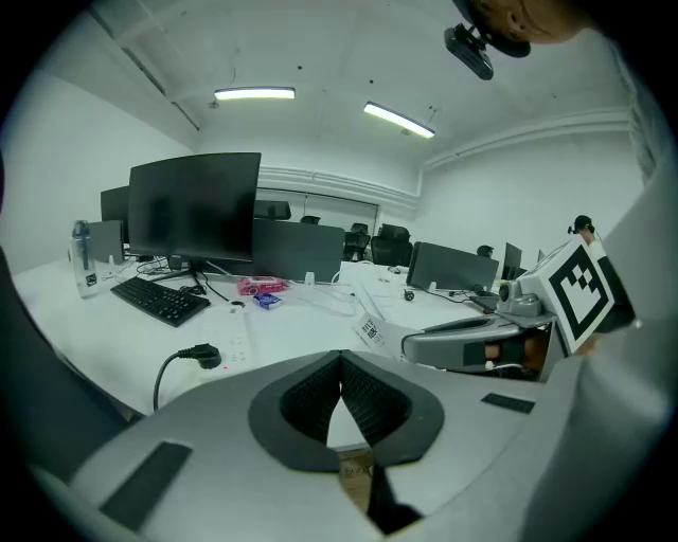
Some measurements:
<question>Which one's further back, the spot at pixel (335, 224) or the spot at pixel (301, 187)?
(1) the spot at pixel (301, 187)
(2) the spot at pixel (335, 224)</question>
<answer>2</answer>
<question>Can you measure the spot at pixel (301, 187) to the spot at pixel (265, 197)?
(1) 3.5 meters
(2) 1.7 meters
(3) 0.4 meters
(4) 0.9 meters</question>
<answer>4</answer>
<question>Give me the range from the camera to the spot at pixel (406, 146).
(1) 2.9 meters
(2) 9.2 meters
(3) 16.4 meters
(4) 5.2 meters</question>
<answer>1</answer>
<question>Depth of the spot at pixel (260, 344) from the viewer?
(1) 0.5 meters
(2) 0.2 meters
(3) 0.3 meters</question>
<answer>3</answer>
